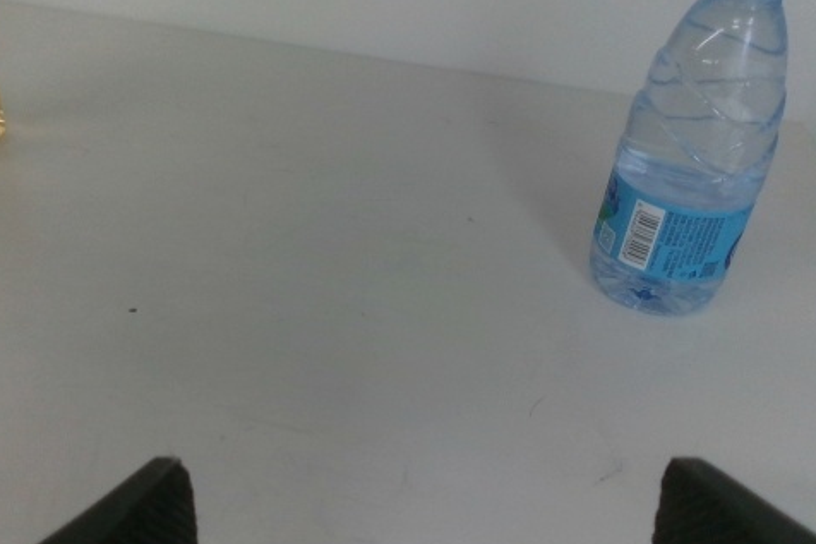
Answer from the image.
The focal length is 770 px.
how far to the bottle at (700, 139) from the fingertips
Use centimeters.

Approx. 25.8 cm.

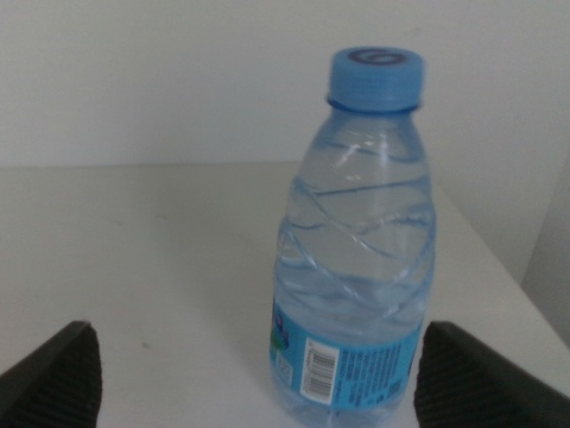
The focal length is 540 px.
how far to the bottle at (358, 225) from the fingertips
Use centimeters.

Approx. 9.0 cm.

